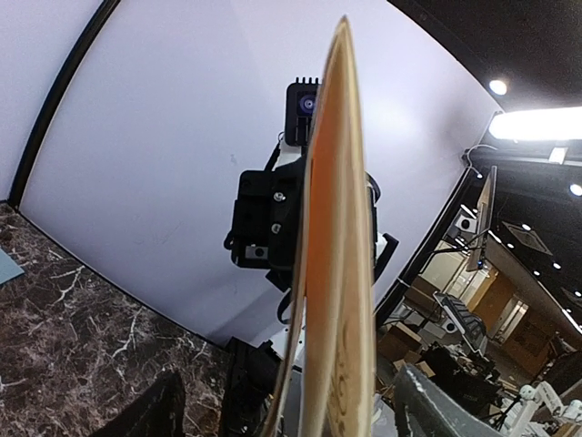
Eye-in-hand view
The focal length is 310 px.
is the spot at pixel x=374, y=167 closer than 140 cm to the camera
Yes
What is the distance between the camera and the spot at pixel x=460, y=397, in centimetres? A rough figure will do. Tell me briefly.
From where the picture was taken, the spot at pixel x=460, y=397 is about 272 cm away.
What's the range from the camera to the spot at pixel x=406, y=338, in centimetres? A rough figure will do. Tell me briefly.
Relative to the camera, the spot at pixel x=406, y=338 sits at a depth of 342 cm.
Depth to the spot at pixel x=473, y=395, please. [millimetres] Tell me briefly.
The spot at pixel x=473, y=395 lies at roughly 2732 mm from the camera.
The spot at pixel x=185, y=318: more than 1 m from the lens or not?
No
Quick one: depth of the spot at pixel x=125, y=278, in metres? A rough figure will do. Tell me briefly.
The spot at pixel x=125, y=278 sits 0.71 m from the camera.
